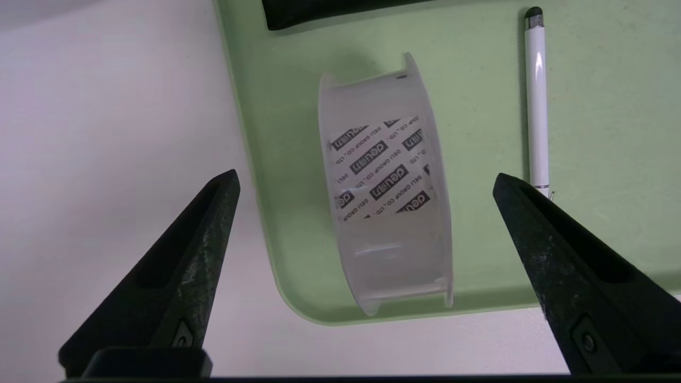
- What's the range from the camera to the white spool @ (386,194) (cm)? Roughly is fine.
- 11 centimetres
- I'm about to grab the white spool @ (386,194). How wide is it (cm)? Roughly is fine.
- 4 centimetres
- how long the white spool @ (386,194) is (cm)? Roughly is fine.
- 8 centimetres
